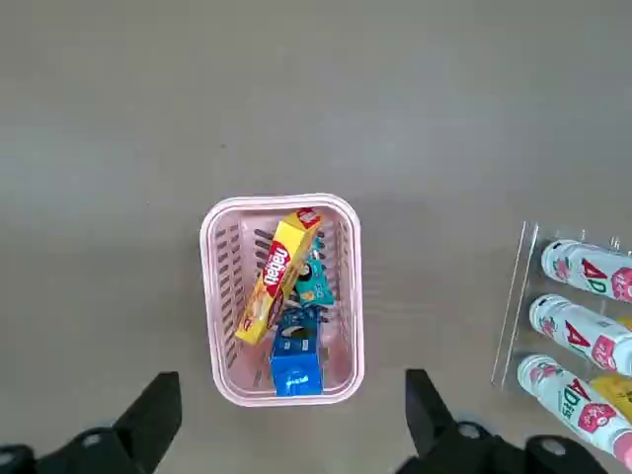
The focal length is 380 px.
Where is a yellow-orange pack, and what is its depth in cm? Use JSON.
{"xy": [294, 234], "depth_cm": 49.6}
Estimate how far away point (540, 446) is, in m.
0.089
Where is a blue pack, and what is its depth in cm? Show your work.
Location: (294, 357)
Edges: (271, 352), (319, 350)
Apparent size = sqrt((319 - 271)^2 + (352 - 350)^2) = 48 px
Actual size: about 6.1 cm
Distance from the camera = focal length * actual size / apparent size = 380 * 6.1 / 48 = 48.3 cm
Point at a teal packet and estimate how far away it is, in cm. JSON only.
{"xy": [312, 288], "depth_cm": 60.2}
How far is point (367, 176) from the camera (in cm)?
61.7
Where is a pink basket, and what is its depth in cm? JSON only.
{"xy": [238, 227], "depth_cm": 60.9}
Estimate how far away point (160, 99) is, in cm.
60.1
